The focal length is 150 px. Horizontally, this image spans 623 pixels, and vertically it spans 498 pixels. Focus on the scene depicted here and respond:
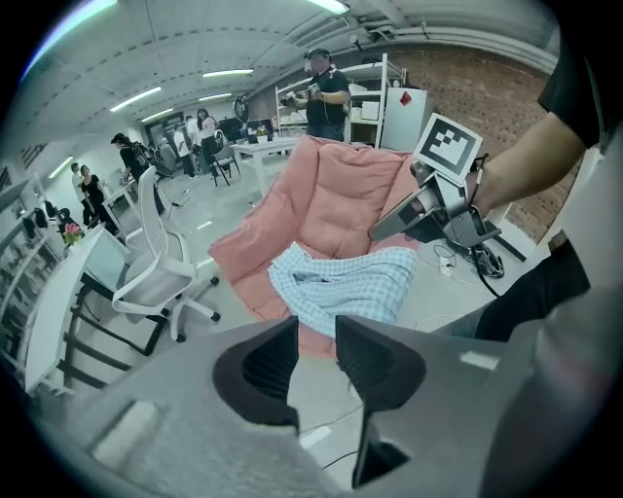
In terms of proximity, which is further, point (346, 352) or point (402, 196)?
point (402, 196)

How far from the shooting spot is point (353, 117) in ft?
6.11

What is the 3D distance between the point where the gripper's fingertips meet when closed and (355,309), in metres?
0.24

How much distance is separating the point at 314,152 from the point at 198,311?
1.26 m

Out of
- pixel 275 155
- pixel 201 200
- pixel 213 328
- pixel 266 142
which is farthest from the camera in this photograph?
pixel 201 200

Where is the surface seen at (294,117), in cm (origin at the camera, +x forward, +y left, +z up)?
(278.4, 48.2, 295.4)

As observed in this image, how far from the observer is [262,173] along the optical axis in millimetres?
1170

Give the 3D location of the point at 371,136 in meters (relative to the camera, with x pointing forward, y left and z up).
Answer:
(2.077, -0.954, 1.815)

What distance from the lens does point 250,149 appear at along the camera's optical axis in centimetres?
99.1

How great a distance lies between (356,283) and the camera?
15.23 inches

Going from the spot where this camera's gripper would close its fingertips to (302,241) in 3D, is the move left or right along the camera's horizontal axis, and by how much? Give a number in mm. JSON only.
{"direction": "left", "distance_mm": 71}

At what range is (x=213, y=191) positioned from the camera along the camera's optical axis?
240.6cm

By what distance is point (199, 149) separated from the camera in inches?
113.06

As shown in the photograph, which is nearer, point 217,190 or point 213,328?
point 213,328

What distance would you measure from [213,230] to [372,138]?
2712mm

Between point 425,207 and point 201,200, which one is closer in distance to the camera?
point 425,207

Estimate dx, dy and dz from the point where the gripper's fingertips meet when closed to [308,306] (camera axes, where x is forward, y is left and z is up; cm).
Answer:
(33.8, 3.0, -15.1)

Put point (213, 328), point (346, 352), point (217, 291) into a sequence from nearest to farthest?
point (346, 352)
point (213, 328)
point (217, 291)

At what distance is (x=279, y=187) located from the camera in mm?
634

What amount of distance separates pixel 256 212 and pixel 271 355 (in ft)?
1.98

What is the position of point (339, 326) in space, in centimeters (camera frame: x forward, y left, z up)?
(10.4, -1.9, -6.4)

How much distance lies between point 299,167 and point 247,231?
37.3 centimetres

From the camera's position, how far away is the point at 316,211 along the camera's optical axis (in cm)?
69.7

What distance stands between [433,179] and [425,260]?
4.521 feet

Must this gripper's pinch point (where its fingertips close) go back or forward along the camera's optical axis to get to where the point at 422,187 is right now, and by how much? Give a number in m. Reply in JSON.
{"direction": "forward", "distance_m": 0.042}

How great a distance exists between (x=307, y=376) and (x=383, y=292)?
0.69 meters

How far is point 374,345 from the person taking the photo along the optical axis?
0.07 meters
